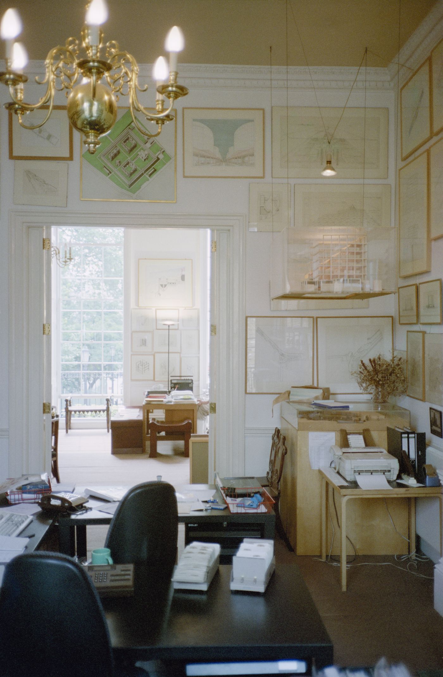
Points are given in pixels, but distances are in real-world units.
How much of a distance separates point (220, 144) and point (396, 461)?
3043 millimetres

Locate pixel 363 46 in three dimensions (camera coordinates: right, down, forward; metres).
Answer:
(1.16, -2.38, 4.47)

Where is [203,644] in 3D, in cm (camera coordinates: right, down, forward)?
(-6, 101, 181)

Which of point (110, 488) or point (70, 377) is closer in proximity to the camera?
point (110, 488)

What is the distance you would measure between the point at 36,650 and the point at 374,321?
407 centimetres

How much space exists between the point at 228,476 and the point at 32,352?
2.06 m

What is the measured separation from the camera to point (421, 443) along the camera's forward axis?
4043 millimetres

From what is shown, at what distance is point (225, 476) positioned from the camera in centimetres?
497

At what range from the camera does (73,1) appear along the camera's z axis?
3854mm

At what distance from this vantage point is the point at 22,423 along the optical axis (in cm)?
476

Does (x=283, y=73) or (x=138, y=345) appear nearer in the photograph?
(x=283, y=73)

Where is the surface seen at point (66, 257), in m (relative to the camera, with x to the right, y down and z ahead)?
(-2.63, -1.38, 9.29)

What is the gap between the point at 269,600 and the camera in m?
2.13

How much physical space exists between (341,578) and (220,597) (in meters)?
2.09

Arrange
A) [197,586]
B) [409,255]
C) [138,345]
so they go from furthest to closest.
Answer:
[138,345] → [409,255] → [197,586]

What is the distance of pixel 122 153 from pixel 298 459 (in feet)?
9.90

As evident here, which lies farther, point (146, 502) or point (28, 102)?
point (28, 102)

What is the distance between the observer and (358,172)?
16.1 feet

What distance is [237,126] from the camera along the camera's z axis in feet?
15.9

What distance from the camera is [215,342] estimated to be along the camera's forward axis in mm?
4957

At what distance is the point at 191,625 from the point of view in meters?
1.92

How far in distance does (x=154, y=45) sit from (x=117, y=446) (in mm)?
5868

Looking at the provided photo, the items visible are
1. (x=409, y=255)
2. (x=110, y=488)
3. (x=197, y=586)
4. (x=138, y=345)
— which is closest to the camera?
(x=197, y=586)
